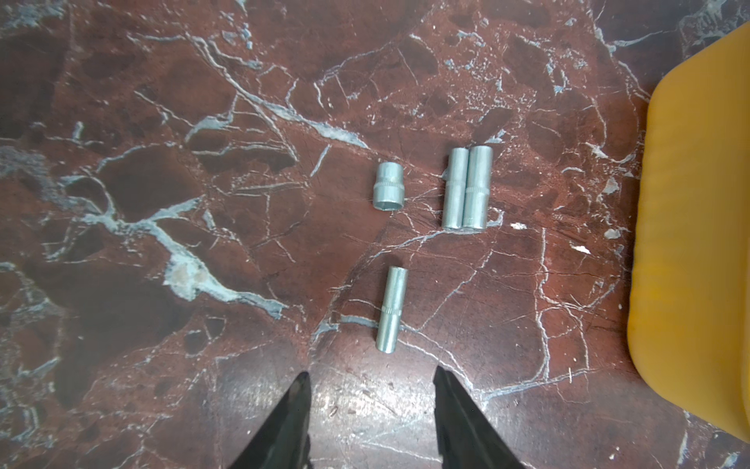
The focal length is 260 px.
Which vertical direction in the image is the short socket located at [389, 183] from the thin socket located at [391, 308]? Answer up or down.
up
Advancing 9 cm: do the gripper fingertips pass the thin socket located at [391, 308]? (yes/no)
Yes
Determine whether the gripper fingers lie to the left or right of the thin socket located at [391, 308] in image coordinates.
left
